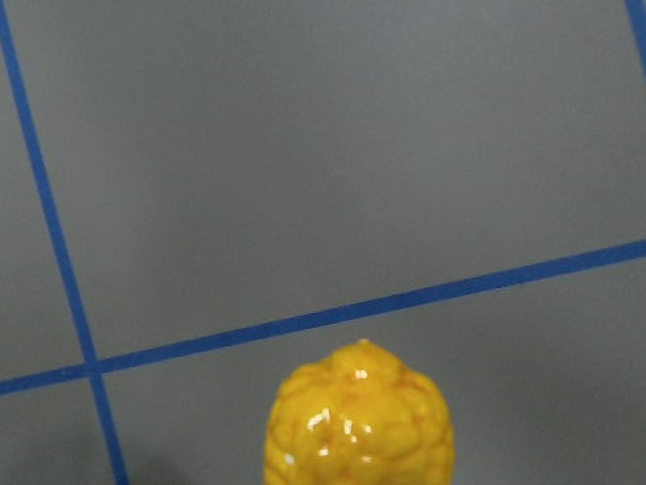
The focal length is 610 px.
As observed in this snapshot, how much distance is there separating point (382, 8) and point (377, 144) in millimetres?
77

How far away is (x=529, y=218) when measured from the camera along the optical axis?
34.4cm

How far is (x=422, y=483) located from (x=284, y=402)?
3.8 cm

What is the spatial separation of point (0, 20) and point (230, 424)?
296mm

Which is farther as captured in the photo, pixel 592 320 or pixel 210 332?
pixel 210 332

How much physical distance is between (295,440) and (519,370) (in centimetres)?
23.8

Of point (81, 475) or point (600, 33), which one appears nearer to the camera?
point (600, 33)

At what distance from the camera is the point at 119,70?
36.9 centimetres

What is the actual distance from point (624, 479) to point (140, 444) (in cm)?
28.5

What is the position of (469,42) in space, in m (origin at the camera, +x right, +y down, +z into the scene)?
(0.082, -0.111, 0.340)

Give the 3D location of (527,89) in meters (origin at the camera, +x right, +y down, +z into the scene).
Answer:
(0.112, -0.084, 0.338)

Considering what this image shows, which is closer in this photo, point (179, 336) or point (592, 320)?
point (592, 320)

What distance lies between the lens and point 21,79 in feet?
1.239

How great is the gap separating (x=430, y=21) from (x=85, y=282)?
26.3 centimetres

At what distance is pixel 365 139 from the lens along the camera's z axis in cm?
35.2

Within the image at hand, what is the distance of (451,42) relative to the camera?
1.120 ft

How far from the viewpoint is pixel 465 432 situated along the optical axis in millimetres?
359

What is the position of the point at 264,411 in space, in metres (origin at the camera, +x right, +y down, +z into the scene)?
(-0.036, 0.103, 0.374)

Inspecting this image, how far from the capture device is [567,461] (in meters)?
0.352

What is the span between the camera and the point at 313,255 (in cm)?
36.2

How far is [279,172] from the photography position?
361 millimetres
